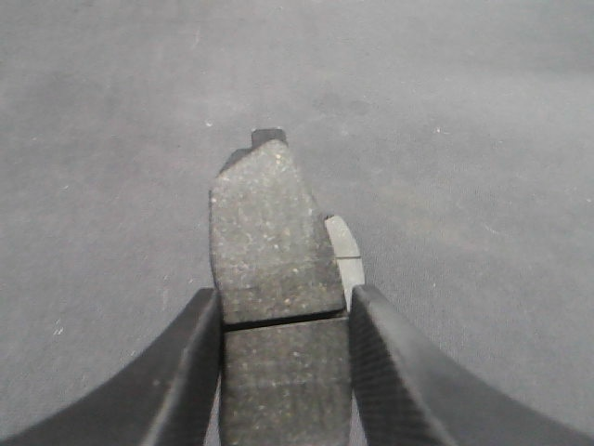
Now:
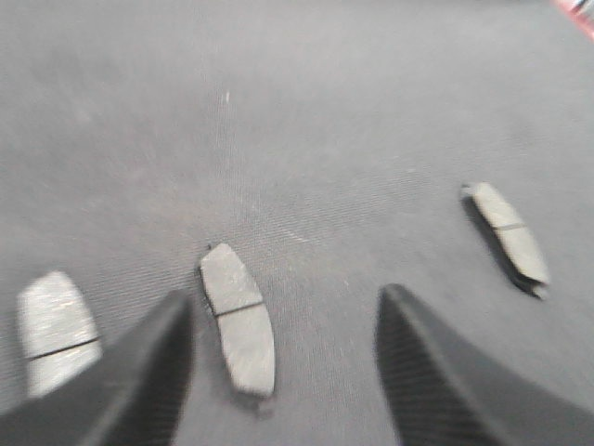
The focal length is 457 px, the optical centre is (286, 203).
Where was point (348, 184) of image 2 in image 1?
[533, 201]
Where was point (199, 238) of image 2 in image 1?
[419, 216]
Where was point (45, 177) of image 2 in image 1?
[323, 164]
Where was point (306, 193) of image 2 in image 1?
[499, 202]
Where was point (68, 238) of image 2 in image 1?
[338, 200]
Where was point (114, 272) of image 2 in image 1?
[366, 225]
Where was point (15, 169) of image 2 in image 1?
[306, 157]
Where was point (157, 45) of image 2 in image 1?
[389, 92]
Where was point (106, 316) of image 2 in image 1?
[362, 248]
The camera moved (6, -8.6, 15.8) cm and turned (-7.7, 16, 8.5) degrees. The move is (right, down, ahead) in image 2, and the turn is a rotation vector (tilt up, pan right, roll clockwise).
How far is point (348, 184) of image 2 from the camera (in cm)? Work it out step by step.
Match in image 1: (533, 201)
Lens distortion: small
Corrected for the turn = (533, 201) rotated by (7.7, -16, -8.5) degrees = (382, 118)
Disparity in y = 118 - 184 = -66 px
Pixels from centre = 118 - 203 = -85 px
Depth = (focal length * move down - pixels from centre * move ahead) / disparity = (457 * (-8.6) - (-85) * 15.8) / (-66) = (-3930.2 - (-1343)) / (-66) = -2587.2 / (-66) = 39.2 cm
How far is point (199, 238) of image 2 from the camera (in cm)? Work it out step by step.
Match in image 1: (419, 216)
Lens distortion: small
Corrected for the turn = (419, 216) rotated by (7.7, -16, -8.5) degrees = (284, 145)
Disparity in y = 145 - 238 = -93 px
Pixels from centre = 145 - 203 = -58 px
Depth = (focal length * move down - pixels from centre * move ahead) / disparity = (457 * (-8.6) - (-58) * 15.8) / (-93) = (-3930.2 - (-916.4)) / (-93) = -3013.8 / (-93) = 32.4 cm
